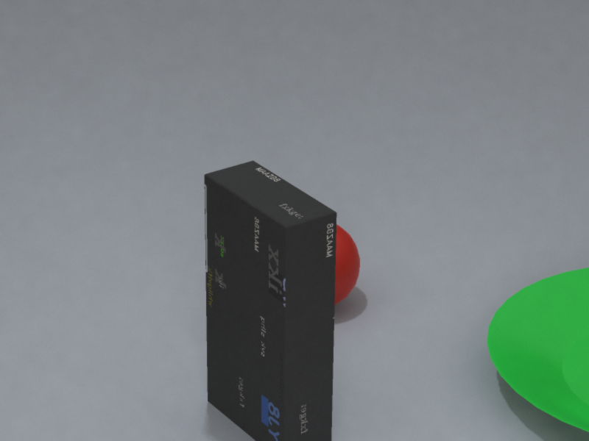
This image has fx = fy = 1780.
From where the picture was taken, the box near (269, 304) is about four feet away.
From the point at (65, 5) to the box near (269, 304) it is three feet.
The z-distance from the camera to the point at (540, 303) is four feet.
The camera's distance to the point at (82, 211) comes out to five feet.
